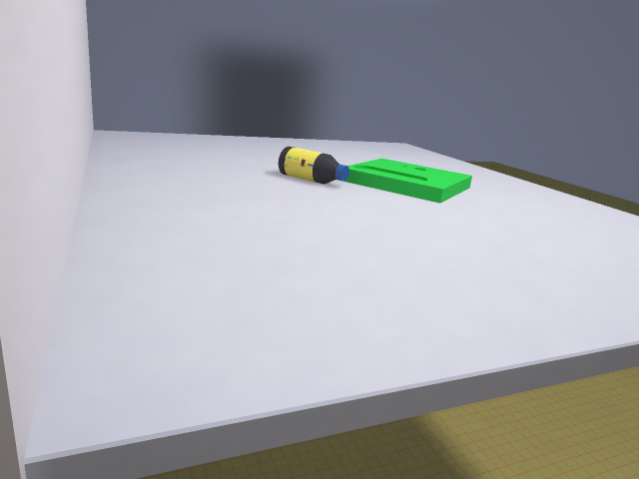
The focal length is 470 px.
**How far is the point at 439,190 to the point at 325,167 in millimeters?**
212 mm.

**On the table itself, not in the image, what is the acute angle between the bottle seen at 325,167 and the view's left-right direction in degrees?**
34°.

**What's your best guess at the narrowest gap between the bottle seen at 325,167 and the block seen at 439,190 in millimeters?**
26 mm.

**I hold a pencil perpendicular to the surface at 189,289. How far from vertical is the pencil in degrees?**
0°.

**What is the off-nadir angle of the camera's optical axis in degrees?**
71°.

